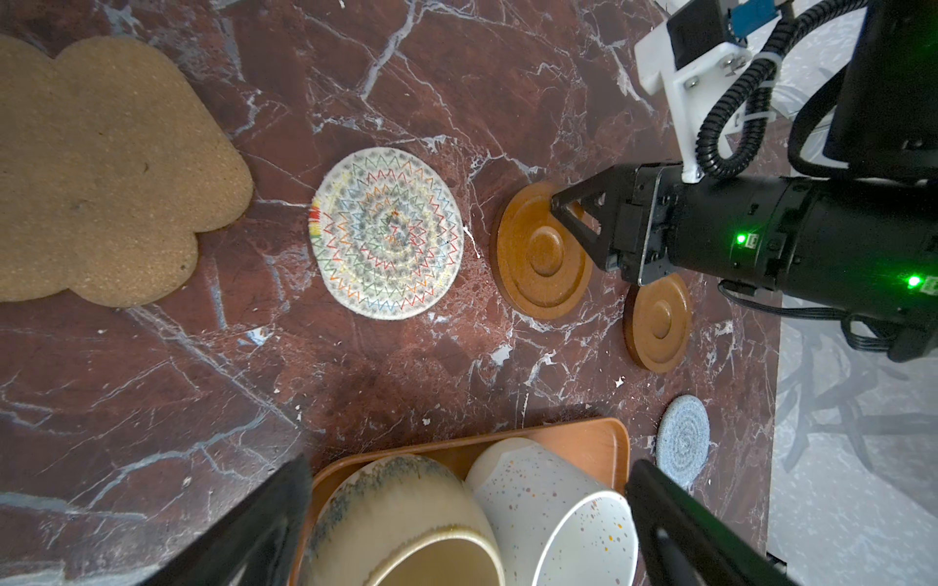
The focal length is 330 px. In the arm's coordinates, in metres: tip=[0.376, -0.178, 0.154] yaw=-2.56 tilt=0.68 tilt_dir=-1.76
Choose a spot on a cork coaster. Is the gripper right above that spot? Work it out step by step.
Cork coaster: at (125, 174)
Where the gripper would land: (356, 375)
Error right in the image ≈ -0.109 m
Error up in the image ≈ 0.105 m
Image right, in the arm's axes = (cos(yaw), sin(yaw)) = (cos(-2.56), sin(-2.56)) = (-0.836, -0.549)
Image up, in the arm's axes = (-sin(yaw), cos(yaw)) = (0.549, -0.836)
Move = error right × image right + error up × image up = -0.109 × (-0.836, -0.549) + 0.105 × (0.549, -0.836) = (0.149, -0.028) m
New position = tip + move = (0.376, -0.178) + (0.149, -0.028) = (0.525, -0.206) m
Distance to move = √(0.149² + (-0.028)²) = 0.152 m
Lined up (within 0.02 m)? 0.152 ≥ 0.02, so no
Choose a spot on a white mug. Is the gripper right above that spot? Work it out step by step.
White mug: at (562, 521)
Where the gripper would land: (356, 375)
Error right in the image ≈ 0.086 m
Error up in the image ≈ -0.065 m
Image right, in the arm's axes = (cos(yaw), sin(yaw)) = (cos(-2.56), sin(-2.56)) = (-0.836, -0.549)
Image up, in the arm's axes = (-sin(yaw), cos(yaw)) = (0.549, -0.836)
Move = error right × image right + error up × image up = 0.086 × (-0.836, -0.549) + (-0.065) × (0.549, -0.836) = (-0.108, 0.007) m
New position = tip + move = (0.376, -0.178) + (-0.108, 0.007) = (0.268, -0.171) m
Distance to move = √((-0.108)² + 0.007²) = 0.108 m
Lined up (within 0.02 m)? 0.108 ≥ 0.02, so no
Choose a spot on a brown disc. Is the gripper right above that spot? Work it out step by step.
Brown disc: at (542, 265)
Where the gripper would land: (356, 375)
Error right in the image ≈ 0.154 m
Error up in the image ≈ 0.072 m
Image right, in the arm's axes = (cos(yaw), sin(yaw)) = (cos(-2.56), sin(-2.56)) = (-0.836, -0.549)
Image up, in the arm's axes = (-sin(yaw), cos(yaw)) = (0.549, -0.836)
Move = error right × image right + error up × image up = 0.154 × (-0.836, -0.549) + 0.072 × (0.549, -0.836) = (-0.089, -0.145) m
New position = tip + move = (0.376, -0.178) + (-0.089, -0.145) = (0.287, -0.323) m
Distance to move = √((-0.089)² + (-0.145)²) = 0.170 m
Lined up (within 0.02 m)? 0.170 ≥ 0.02, so no
